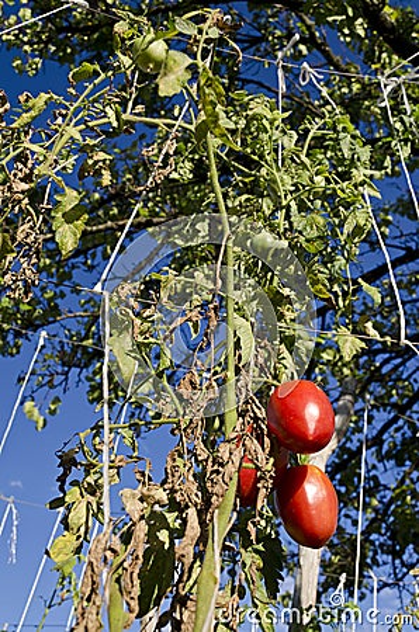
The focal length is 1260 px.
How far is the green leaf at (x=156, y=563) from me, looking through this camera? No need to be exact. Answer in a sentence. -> The green leaf at (x=156, y=563) lies at roughly 980 mm from the camera.
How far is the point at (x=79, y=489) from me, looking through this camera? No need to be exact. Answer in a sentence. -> The point at (x=79, y=489) lies at roughly 1040 mm from the camera.
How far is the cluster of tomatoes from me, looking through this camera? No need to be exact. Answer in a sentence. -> The cluster of tomatoes lies at roughly 1130 mm from the camera.
